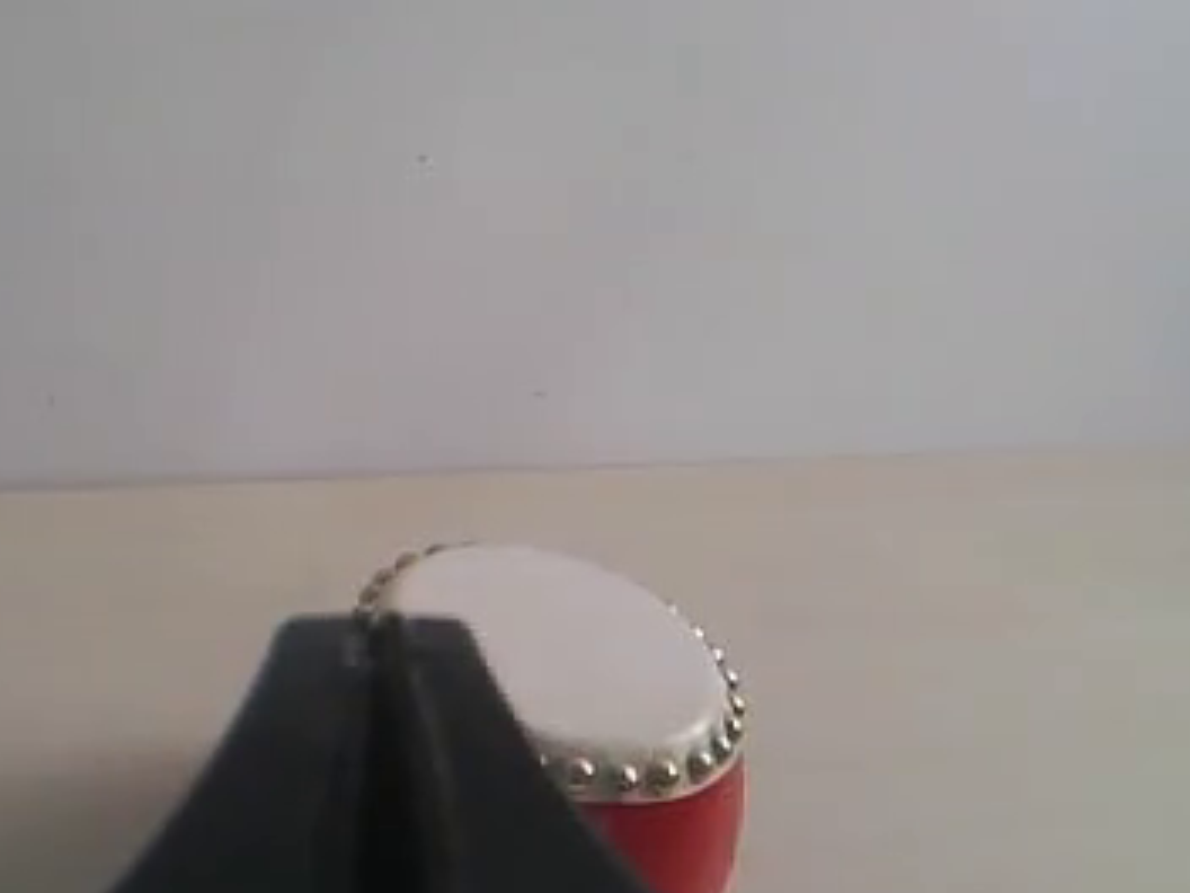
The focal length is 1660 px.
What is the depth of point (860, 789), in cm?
64.4
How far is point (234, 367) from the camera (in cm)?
75.3
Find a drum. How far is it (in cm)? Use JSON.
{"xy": [623, 691], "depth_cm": 47.5}
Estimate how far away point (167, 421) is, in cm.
75.1
